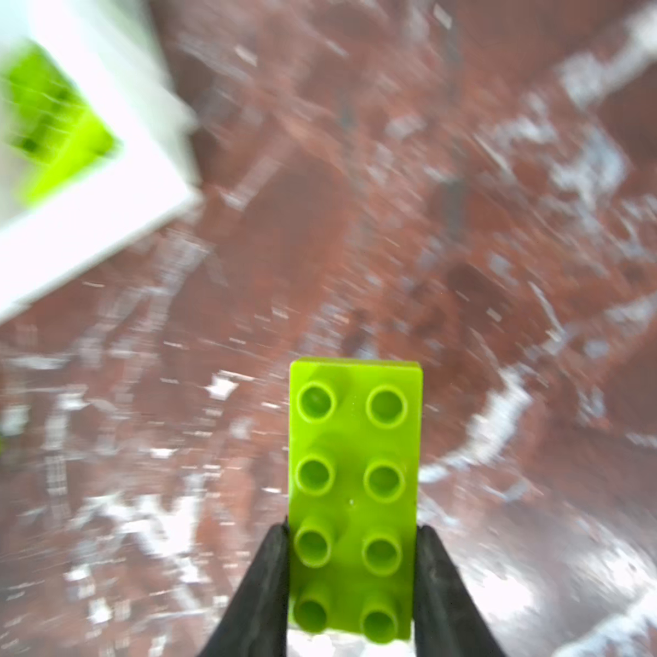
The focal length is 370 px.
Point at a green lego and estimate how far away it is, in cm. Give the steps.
Location: (355, 400)
Edge pixels: (289, 497), (416, 503)
Span in the image = sqrt((416 - 289)^2 + (503 - 497)^2) = 127 px
Real span: about 2.9 cm
Depth = focal length * real span / span in the image = 370 * 2.9 / 127 = 8.4 cm
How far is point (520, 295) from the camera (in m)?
0.153
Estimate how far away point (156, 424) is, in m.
0.202
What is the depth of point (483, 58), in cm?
16.3
